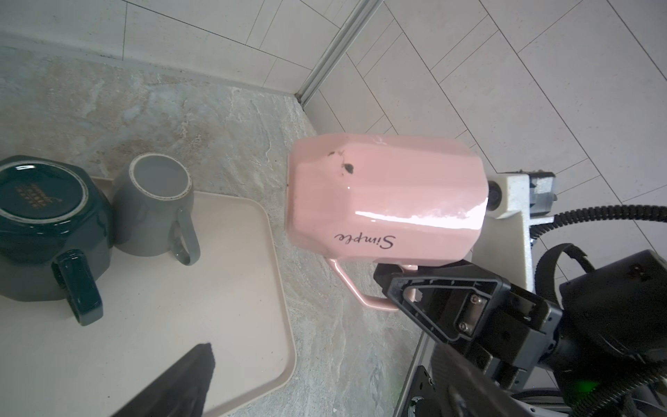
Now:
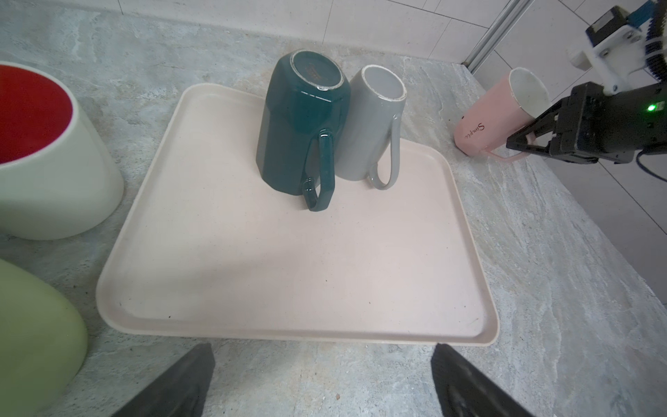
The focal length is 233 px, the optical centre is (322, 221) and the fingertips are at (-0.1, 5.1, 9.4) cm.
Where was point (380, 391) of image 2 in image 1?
out of view
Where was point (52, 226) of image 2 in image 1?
out of view
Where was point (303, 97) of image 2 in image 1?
[13, 236]
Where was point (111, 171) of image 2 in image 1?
out of view
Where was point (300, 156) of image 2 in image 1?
[43, 278]
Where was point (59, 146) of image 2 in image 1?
out of view
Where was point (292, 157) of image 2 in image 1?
[28, 280]
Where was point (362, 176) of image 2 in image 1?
[165, 249]
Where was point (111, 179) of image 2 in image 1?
out of view
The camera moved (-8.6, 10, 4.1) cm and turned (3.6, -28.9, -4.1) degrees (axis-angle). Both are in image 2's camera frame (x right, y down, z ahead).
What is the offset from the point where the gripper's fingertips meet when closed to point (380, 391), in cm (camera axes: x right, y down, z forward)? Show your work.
In image 1: out of view, so can't triangulate
Depth ≈ 20.7 cm
Right of the camera ≈ 5.3 cm
Down from the camera ≈ 14.1 cm
Offset = (right, down, depth) - fingertips = (5.3, 14.1, 20.7) - (-0.1, 5.1, 9.4) = (5.4, 9.0, 11.3) cm
Between the fingers? no
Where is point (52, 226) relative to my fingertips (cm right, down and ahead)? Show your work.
In image 1: out of view, so can't triangulate
Depth ≈ 16.4 cm
Right of the camera ≈ -19.1 cm
Down from the camera ≈ 0.2 cm
Offset = (right, down, depth) - fingertips = (-19.1, 0.2, 16.4) - (-0.1, 5.1, 9.4) = (-19.0, -4.9, 7.0) cm
Between the fingers? no
